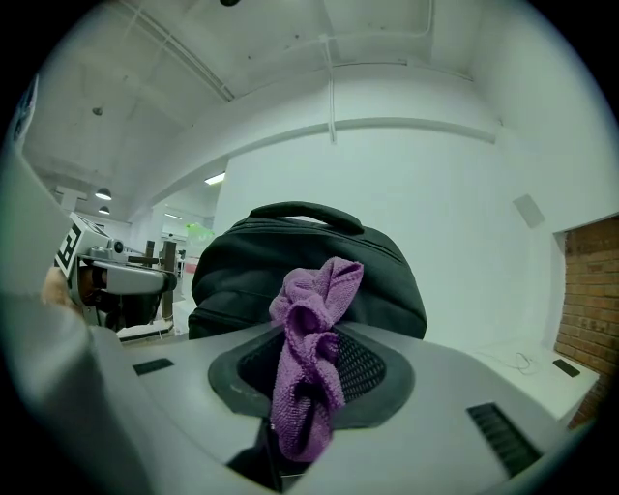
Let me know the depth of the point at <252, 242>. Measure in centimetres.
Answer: about 15.2 cm
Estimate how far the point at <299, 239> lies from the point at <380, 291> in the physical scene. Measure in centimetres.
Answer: about 8.9 cm
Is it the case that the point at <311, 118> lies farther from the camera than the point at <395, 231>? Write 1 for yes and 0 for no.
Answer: 1
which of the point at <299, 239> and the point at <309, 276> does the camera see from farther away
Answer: the point at <299, 239>
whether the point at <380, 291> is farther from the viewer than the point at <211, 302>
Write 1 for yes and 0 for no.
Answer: 0
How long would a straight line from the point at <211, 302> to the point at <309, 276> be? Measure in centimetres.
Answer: about 12.0 cm
